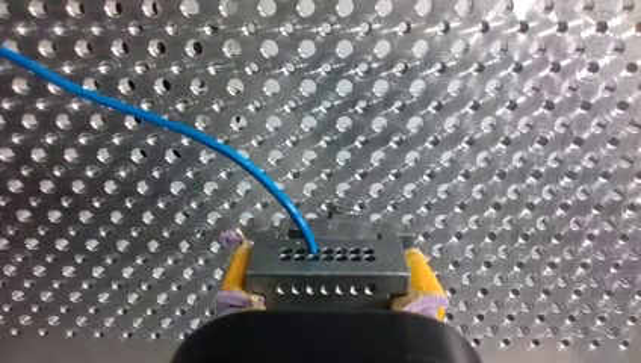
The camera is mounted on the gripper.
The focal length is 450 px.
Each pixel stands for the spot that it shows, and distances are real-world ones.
Euclidean distance pixel (20, 171) to pixel (316, 150): 0.179 meters.
depth at pixel (204, 102): 0.254 meters.
pixel (316, 150) observed depth: 0.262 meters.
